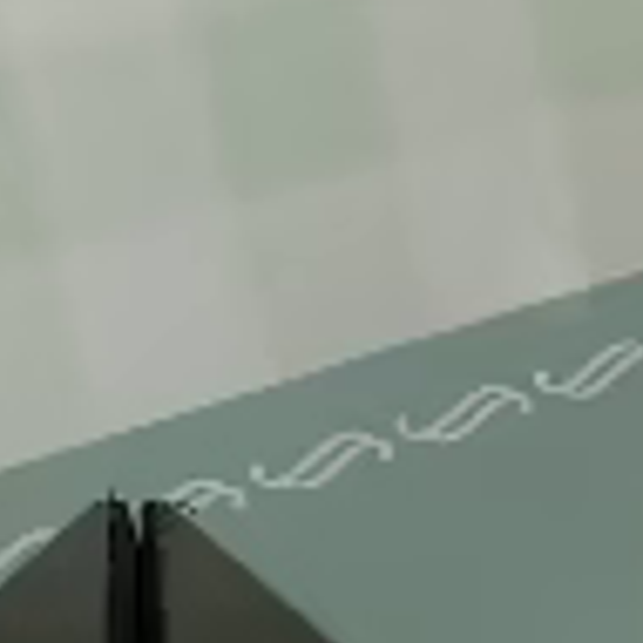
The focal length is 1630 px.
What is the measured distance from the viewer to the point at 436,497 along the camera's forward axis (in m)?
0.362

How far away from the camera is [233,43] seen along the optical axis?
339 mm

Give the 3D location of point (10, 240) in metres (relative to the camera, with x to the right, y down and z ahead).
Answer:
(-0.062, -0.016, 0.321)

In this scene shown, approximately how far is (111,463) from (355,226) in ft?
0.240

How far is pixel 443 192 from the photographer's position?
36.0cm

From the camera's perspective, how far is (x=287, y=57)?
1.128 feet

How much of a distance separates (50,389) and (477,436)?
3.85 inches

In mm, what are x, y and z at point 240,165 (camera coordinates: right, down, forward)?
(-17, -33, 340)

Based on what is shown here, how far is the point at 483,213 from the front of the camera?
1.194 ft

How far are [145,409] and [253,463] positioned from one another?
0.088 feet

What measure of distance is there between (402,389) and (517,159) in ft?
0.189

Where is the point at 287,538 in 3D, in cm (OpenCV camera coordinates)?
(-0.7, 4.6, 34.8)

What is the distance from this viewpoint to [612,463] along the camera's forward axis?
379 mm

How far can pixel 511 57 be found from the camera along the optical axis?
365 millimetres

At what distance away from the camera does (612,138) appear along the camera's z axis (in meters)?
0.376

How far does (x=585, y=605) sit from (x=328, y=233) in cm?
10.6

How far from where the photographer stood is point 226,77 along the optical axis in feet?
1.111

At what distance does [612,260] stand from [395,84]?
0.218 feet
